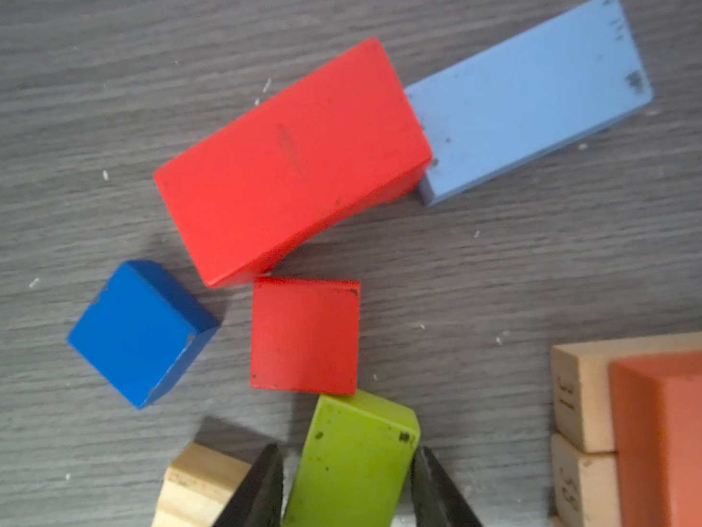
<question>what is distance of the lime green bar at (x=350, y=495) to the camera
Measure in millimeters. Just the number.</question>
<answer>88</answer>
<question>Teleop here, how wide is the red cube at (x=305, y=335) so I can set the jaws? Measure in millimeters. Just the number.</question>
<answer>30</answer>
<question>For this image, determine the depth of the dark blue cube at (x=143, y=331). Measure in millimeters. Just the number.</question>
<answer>94</answer>
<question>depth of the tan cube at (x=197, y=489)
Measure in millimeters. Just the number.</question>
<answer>95</answer>
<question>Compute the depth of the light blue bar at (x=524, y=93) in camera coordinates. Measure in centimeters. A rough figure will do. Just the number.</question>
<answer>8</answer>
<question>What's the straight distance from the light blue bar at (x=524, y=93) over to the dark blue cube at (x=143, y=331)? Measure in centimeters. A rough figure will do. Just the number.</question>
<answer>12</answer>
